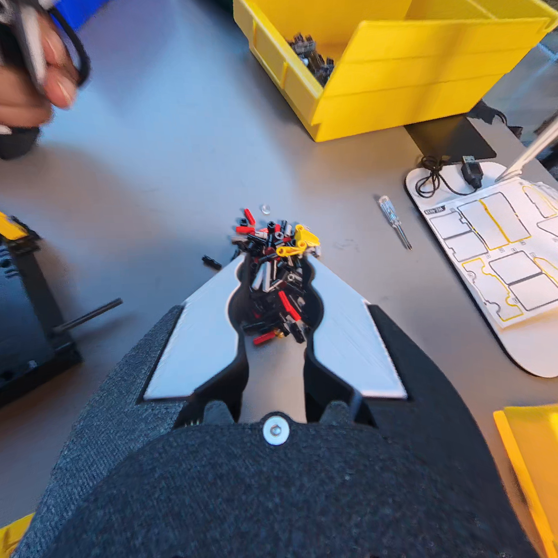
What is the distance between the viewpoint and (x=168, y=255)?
0.183 meters

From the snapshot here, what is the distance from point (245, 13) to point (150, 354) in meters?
0.371

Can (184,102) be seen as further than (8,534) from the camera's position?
Yes

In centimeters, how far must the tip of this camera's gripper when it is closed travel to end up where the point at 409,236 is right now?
15.2

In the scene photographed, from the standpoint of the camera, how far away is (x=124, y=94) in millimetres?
245

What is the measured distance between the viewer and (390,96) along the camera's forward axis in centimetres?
24.3

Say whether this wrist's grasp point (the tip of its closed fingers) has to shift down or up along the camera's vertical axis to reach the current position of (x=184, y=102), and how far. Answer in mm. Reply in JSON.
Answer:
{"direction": "up", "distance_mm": 178}

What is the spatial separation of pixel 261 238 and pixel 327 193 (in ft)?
0.305

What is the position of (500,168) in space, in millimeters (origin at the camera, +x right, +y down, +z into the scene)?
(276, -138, 291)

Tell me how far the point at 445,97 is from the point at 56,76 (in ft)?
1.225

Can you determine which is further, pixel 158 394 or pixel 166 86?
pixel 166 86

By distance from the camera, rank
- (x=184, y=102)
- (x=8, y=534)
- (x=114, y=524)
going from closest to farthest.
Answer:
(x=114, y=524) → (x=8, y=534) → (x=184, y=102)

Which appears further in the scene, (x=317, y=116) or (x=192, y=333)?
(x=317, y=116)

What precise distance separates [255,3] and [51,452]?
459 mm

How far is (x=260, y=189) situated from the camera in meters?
0.224

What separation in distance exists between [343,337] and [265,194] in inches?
7.01

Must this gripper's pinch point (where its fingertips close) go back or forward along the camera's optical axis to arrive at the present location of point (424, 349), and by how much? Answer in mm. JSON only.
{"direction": "forward", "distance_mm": 32}

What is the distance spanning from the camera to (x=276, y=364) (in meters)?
0.163

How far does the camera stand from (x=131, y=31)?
11.46 inches

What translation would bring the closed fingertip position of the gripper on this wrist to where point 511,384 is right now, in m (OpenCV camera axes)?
(0.182, 0.097, 0.031)

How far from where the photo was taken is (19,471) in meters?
0.123

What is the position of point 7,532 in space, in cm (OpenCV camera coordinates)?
(-12.5, 11.7, 10.8)

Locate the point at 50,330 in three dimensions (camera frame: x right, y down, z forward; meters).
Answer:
(-0.131, 0.030, 0.134)

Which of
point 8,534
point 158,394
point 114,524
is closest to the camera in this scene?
point 114,524

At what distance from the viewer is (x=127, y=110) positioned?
0.238m

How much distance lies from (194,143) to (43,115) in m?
0.109

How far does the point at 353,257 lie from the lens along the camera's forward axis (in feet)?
0.688
